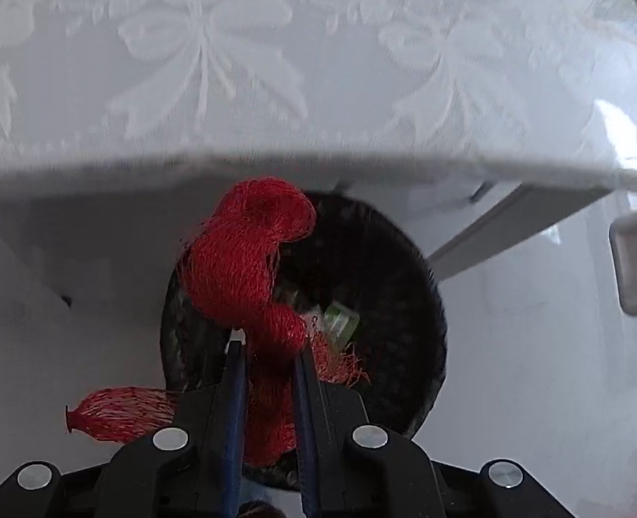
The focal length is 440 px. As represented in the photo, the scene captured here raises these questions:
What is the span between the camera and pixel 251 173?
0.193 m

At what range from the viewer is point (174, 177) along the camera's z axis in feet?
0.610

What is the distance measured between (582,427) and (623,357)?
30.3cm

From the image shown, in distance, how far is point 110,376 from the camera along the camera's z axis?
809mm

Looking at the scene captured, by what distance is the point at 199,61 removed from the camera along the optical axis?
0.186 m

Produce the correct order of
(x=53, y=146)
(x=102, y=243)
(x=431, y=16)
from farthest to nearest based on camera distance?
(x=102, y=243)
(x=431, y=16)
(x=53, y=146)

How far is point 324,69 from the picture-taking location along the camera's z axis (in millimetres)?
202

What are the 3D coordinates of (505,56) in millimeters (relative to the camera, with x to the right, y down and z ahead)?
(122, -127, 242)

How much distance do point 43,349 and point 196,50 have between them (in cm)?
83.1

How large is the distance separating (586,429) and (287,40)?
54.03 inches

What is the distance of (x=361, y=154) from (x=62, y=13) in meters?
0.171

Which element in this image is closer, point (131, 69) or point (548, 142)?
point (131, 69)

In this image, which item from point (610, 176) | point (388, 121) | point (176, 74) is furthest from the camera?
point (610, 176)

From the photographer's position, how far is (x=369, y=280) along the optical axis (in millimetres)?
517

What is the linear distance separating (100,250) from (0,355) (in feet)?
1.075

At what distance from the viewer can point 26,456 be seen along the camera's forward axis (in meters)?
0.708

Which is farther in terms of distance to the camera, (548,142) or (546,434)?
(546,434)

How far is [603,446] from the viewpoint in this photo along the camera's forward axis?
109.8 centimetres

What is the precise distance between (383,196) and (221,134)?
2.892 ft

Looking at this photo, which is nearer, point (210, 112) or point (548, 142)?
point (210, 112)

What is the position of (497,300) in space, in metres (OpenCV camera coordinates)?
(0.467, 0.107, 1.075)

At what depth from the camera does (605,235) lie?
4.195 feet

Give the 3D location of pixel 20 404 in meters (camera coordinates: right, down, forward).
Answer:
(-0.615, 0.311, 0.731)
